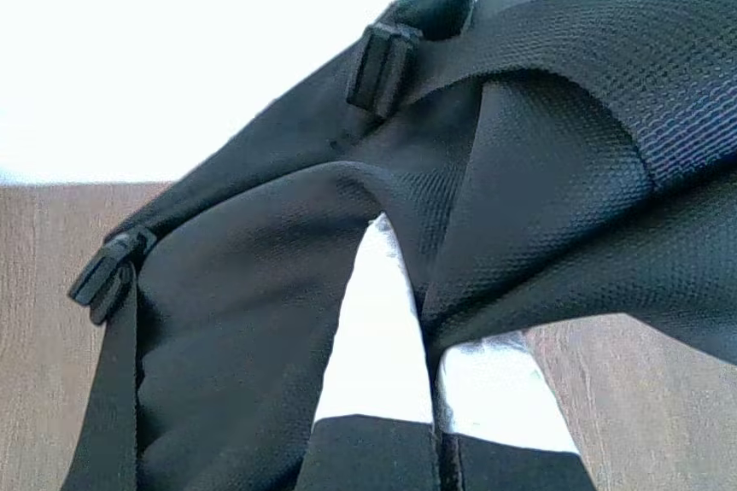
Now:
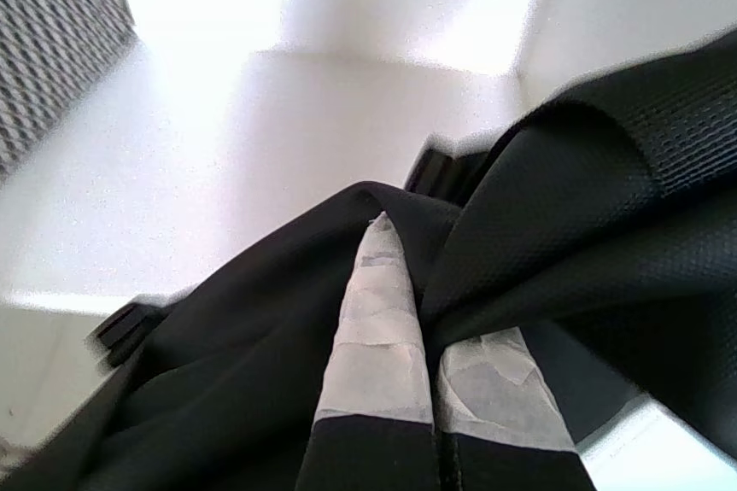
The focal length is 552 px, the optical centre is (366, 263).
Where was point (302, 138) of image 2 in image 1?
out of view
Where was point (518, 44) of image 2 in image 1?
out of view
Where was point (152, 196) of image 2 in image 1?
out of view
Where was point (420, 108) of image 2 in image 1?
out of view
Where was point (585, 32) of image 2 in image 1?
out of view
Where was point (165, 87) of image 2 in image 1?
out of view
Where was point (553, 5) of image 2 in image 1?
out of view
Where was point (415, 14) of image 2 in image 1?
out of view
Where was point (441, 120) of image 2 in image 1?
out of view
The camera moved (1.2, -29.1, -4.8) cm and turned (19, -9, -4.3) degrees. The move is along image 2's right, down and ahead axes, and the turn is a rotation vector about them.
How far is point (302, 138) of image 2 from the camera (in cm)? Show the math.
Same point in image 1: out of view, so can't triangulate
Estimated depth ≈ 74.6 cm
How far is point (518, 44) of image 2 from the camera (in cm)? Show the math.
Same point in image 1: out of view, so can't triangulate
Estimated depth ≈ 78.0 cm
